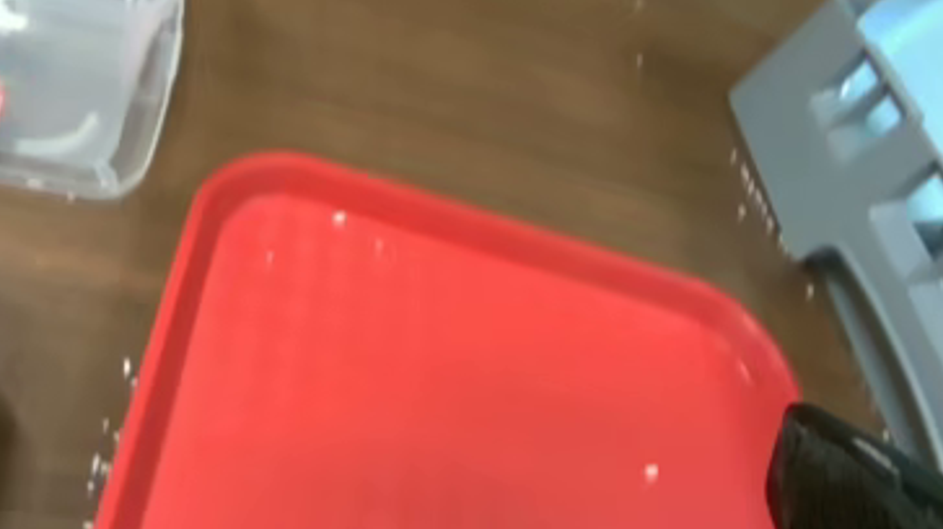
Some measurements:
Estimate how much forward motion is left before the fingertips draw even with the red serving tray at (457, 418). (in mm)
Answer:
Approx. 187 millimetres.
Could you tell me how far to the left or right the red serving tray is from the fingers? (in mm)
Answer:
36 millimetres right.
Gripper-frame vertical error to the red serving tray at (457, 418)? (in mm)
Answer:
175 millimetres down.
